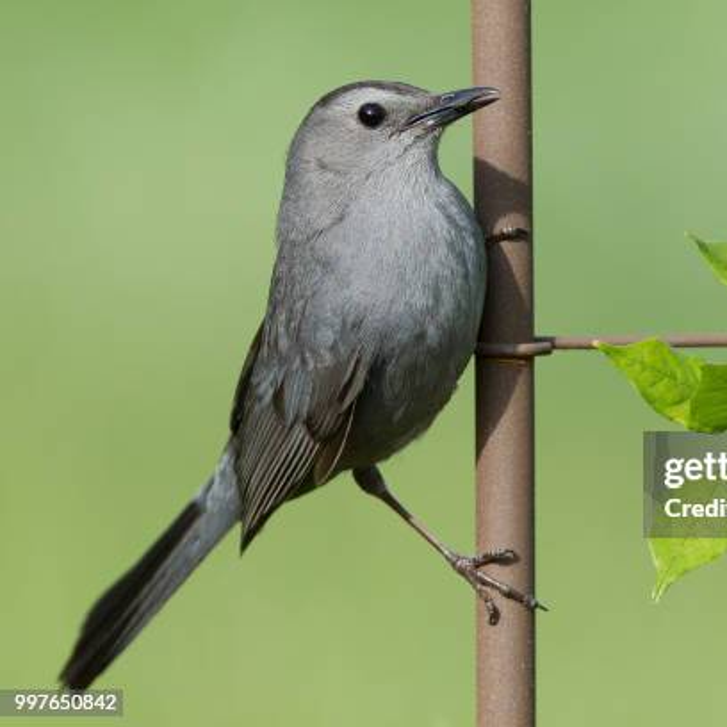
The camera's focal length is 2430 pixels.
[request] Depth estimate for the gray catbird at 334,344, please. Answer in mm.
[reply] 699mm.
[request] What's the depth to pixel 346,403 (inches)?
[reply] 27.6in.
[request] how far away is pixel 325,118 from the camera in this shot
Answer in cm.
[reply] 73.8cm.
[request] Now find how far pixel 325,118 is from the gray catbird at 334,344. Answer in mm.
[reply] 80mm.
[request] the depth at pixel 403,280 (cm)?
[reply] 67.5cm.
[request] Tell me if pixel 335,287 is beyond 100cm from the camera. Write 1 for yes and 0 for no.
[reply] 0
